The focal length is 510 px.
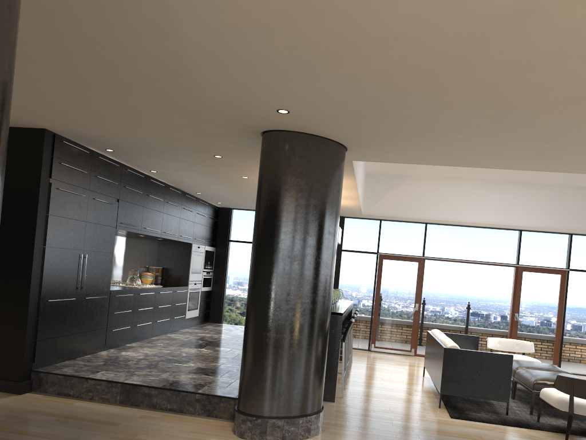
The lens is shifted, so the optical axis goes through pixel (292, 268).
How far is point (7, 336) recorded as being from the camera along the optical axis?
5.20 metres

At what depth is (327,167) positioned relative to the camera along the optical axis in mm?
4589

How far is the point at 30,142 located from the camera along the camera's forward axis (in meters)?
5.20

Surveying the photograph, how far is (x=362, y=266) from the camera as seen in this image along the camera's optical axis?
10.6 m

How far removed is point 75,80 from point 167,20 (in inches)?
55.2

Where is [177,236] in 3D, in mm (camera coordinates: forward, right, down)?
(8803, -2009, -559)

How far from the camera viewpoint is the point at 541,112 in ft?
11.2

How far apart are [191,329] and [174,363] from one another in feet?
11.0

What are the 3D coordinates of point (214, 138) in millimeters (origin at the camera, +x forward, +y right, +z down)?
(4972, -775, -1274)

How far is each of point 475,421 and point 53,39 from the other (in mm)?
5409

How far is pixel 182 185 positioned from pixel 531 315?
7.09 meters

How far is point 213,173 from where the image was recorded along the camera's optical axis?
22.7 ft

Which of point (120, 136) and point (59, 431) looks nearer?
point (59, 431)

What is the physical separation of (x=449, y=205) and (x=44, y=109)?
738 centimetres

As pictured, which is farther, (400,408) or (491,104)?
(400,408)

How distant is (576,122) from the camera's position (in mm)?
3538

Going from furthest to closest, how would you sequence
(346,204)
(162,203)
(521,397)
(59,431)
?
(346,204)
(162,203)
(521,397)
(59,431)

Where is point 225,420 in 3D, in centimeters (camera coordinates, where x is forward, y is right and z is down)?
(495, -66, 148)

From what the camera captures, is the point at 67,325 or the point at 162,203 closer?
the point at 67,325

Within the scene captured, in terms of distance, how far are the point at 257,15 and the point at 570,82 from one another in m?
1.82

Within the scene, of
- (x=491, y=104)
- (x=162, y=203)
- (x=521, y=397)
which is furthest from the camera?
(x=162, y=203)

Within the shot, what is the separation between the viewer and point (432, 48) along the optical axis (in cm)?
263

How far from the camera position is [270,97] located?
3.62 meters
